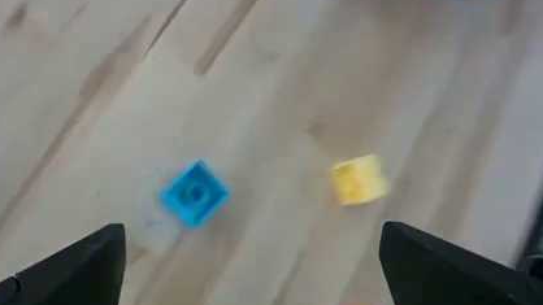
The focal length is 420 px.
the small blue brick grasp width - 1.4 inches
